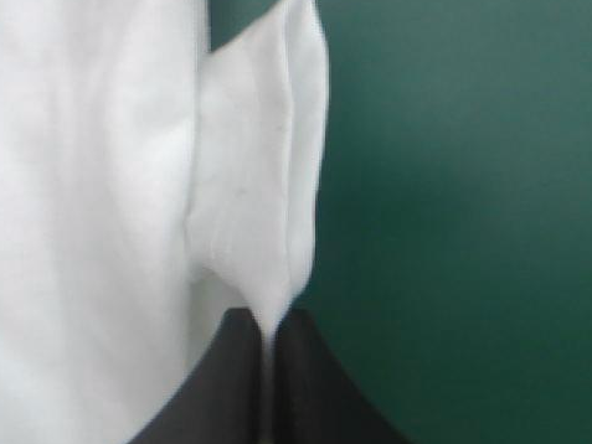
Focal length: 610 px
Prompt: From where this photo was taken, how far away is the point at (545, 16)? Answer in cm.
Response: 16.0 centimetres

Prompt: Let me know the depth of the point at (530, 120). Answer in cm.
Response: 16.8 centimetres

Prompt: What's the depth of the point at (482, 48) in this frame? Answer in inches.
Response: 6.4 inches

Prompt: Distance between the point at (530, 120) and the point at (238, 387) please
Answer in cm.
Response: 11.8 centimetres

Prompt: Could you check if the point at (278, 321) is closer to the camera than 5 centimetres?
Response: no

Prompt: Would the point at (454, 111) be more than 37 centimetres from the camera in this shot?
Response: no

